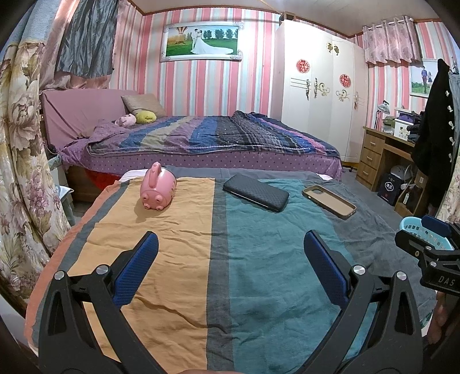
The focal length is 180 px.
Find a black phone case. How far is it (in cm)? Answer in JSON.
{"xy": [256, 192], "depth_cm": 41.4}
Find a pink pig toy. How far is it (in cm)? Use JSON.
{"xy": [157, 190], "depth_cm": 33.0}
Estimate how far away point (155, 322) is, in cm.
14.1
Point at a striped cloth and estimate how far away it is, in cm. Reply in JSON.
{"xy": [184, 259], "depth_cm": 24.0}
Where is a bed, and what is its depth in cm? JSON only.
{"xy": [201, 141], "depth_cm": 97.5}
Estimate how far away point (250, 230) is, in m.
0.317
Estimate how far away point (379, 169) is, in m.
1.550
